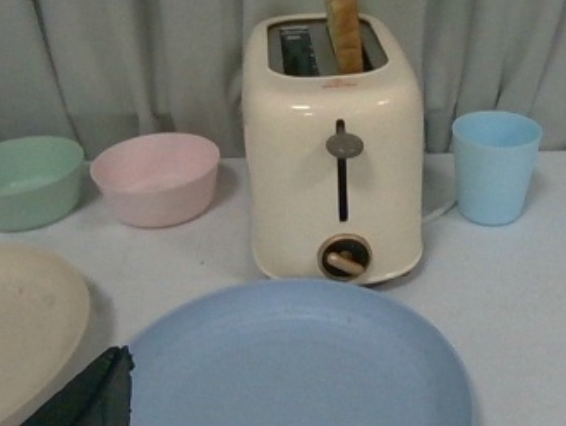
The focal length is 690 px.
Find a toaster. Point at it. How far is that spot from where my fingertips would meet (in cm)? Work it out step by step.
Where the fingertips would meet: at (380, 351), depth ~ 10.0 cm
Toaster: at (335, 141), depth ~ 44.9 cm
Ahead = object depth - fingertip depth = 44.9 - 10.0 = 34.9 cm
Right of the fingertips ~ -0.2 cm
Down from the fingertips ~ -5.9 cm
Total distance = sqrt(ahead**2 + right**2 + down**2) = sqrt(34.9**2 + (-0.2)**2 + (-5.9)**2) = 35.4 cm
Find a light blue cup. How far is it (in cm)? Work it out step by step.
Pixel: (491, 181)
Opposite edges: (497, 110), (497, 224)
Size in the image = 224 - 110 = 114 px
True size ~ 10.6 cm
Depth = focal length * true size / size in the image = 690 * 10.6 / 114 = 64.2 cm
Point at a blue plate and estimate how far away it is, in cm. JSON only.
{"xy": [304, 407], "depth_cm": 42.4}
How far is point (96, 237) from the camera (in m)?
0.609
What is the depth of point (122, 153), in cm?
67.1
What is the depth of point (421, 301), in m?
0.525
